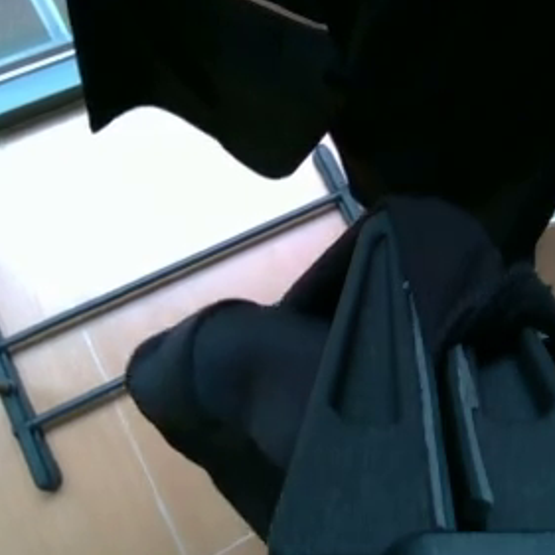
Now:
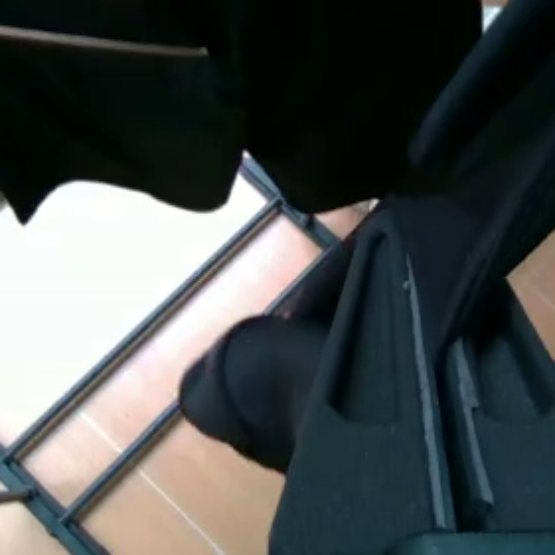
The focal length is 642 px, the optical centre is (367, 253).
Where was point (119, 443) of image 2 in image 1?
[107, 371]
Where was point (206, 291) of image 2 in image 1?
[241, 258]
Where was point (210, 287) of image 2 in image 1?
[246, 255]
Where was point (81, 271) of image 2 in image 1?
[133, 197]
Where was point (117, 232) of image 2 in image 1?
[179, 172]
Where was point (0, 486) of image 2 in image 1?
out of view
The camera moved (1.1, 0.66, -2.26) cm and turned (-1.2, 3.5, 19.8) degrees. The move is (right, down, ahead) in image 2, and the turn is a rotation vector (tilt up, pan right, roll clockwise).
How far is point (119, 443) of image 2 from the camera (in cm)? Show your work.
Match in image 1: (107, 371)
Lens distortion: small
Corrected for the turn = (107, 371) rotated by (1.2, -3.5, -19.8) degrees = (117, 449)
Shift in y = 449 - 443 = 6 px, too small to triangulate
Estimated depth: about 125.0 cm
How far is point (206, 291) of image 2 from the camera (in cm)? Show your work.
Match in image 1: (241, 258)
Lens distortion: small
Corrected for the turn = (241, 258) rotated by (1.2, -3.5, -19.8) degrees = (208, 295)
Shift in y = 295 - 291 = 4 px, too small to triangulate
Estimated depth: about 136.0 cm
